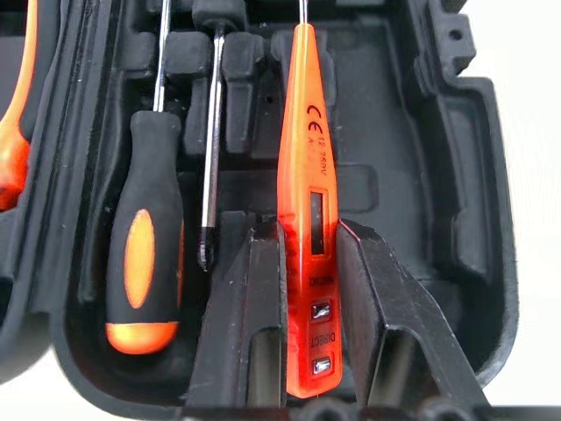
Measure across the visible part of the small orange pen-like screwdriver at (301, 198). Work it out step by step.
Physical size ≈ 1.8 cm
Edges: (277, 200), (338, 197)
Size in the image = √((338 − 277)² + (200 − 197)²) = 61 px
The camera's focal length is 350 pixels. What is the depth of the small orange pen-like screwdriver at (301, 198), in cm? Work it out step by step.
Depth = focal length × physical size / size in the image = 350 × 1.8 / 61 = 10.3 cm
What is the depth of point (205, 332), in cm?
6.0
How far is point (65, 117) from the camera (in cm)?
12.3
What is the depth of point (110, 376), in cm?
10.2
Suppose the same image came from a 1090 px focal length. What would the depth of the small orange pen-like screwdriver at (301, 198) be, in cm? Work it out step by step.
Depth = focal length × physical size / size in the image = 1090 × 1.8 / 61 = 32.2 cm
